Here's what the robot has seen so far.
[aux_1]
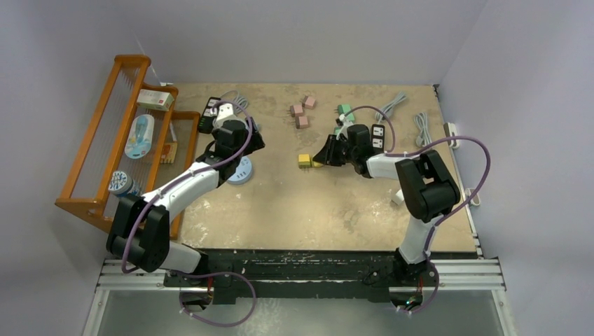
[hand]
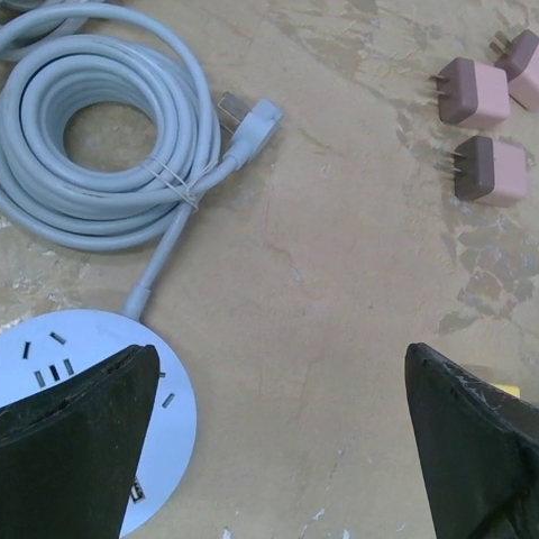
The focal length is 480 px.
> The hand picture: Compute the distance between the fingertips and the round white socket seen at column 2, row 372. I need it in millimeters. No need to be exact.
141
